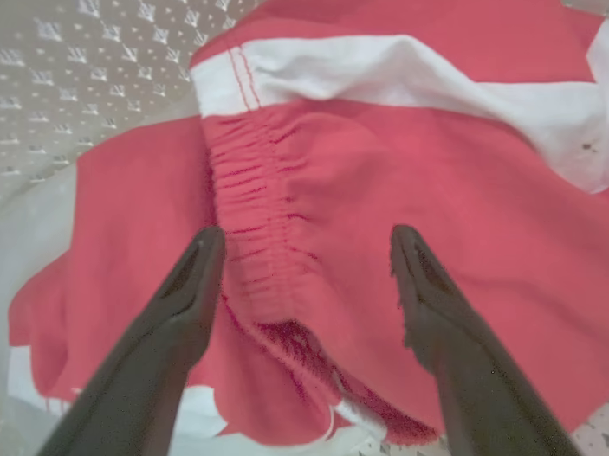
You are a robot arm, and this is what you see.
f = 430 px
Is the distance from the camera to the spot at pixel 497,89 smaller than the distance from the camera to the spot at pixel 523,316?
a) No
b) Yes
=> b
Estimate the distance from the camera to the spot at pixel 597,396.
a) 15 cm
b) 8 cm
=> a
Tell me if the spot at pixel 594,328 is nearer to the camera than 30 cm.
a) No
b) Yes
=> b
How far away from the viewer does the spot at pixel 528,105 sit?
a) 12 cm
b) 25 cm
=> a
